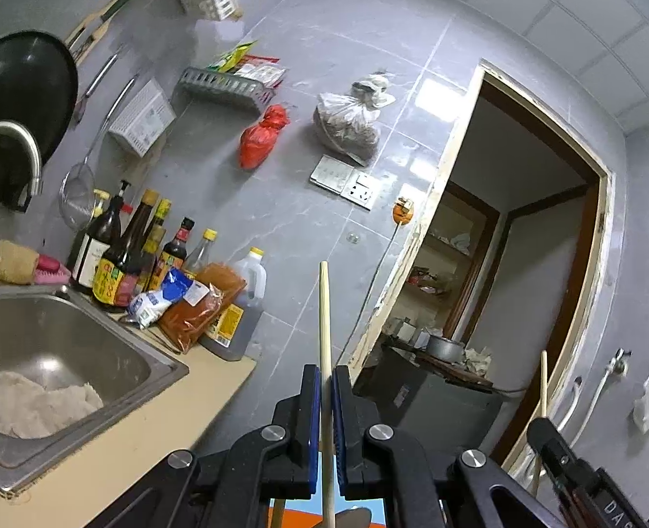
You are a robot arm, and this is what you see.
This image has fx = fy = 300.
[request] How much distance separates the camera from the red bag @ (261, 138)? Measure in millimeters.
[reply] ~672 millimeters.
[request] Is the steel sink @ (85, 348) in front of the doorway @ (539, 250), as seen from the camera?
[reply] Yes.
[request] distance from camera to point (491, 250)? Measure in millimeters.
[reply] ~1959 millimeters.
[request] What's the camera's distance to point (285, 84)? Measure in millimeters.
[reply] ~769 millimeters.
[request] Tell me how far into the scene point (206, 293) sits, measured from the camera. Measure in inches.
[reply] ~23.2 inches.
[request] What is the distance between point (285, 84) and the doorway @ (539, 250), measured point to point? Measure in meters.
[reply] ~1.542 meters.
